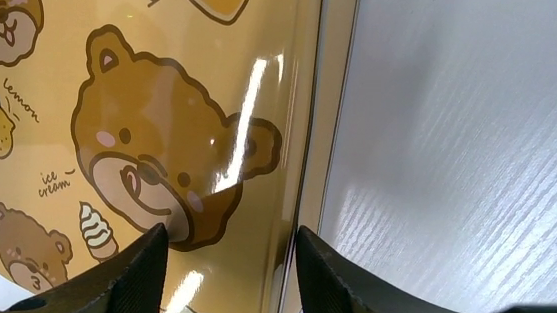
1. Which way is the glossy gold bear-printed lid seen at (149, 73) from the fingertips, left or right, and how far, in cm? No need to be exact. Just the number. Positive means right.
-3
2. By how much should the gripper move forward to bring its tips level with the glossy gold bear-printed lid, in cm? No need to be exact. Just the number.
3
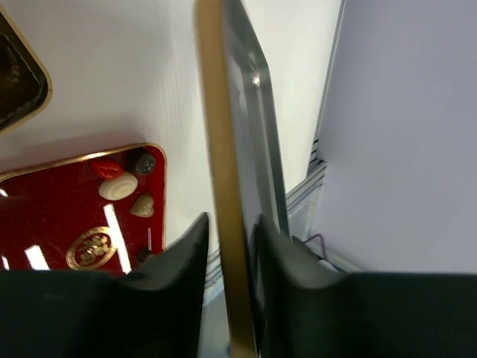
3. Which way is the tan heart from the fingertips, left or right, and how far, in cm? No need to be exact. Just the number. Use signs: + is right.
-11
4. By how much should the gripper move forward to bring its tips level with the tan heart, in cm? No need to be exact. Just the number.
11
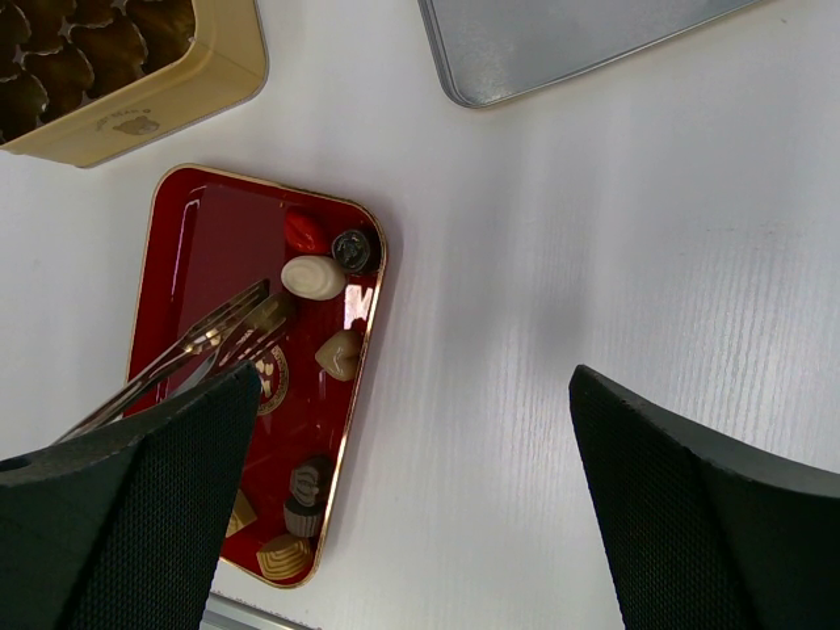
5. Which way is the red tray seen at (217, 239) from the fingertips, left or right, and how far, in cm? No need to be exact. Just the number. Positive means right.
-13
6. By how much should the gripper move forward to bring its tips level with the gold box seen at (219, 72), in cm? No need to be exact. Just the number.
20
